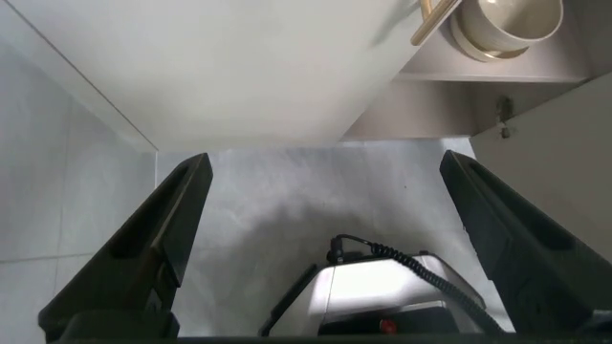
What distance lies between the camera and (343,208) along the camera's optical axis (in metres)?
0.843

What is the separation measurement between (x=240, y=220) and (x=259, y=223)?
0.049 m

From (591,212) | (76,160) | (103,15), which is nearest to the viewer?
(103,15)

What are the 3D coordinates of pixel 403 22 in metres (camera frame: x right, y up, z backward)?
(0.098, 0.155, -0.314)

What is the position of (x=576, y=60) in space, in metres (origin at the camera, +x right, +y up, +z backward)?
(0.476, 0.202, -0.542)

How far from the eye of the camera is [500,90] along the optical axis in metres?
0.716

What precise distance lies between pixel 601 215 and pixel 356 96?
505mm

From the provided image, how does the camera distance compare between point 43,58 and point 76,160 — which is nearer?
point 43,58

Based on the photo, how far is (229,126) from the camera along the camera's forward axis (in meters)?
0.560

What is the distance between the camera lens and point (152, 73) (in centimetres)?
36.1

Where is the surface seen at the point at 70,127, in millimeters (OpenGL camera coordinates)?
(-305, 62, -397)

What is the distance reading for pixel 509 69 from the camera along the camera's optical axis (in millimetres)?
519

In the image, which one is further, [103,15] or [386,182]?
[386,182]

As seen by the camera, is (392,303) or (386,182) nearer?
(392,303)

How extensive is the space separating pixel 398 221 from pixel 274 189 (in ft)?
1.153

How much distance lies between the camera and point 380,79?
0.441m

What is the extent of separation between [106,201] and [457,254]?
0.859 metres

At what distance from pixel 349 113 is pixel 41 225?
46.0cm

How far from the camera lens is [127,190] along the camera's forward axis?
1.959 ft

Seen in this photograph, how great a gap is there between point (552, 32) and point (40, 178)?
704 millimetres

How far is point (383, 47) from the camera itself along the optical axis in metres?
0.358

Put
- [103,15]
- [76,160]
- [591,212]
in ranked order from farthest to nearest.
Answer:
1. [591,212]
2. [76,160]
3. [103,15]

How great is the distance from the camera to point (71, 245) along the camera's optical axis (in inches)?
15.80
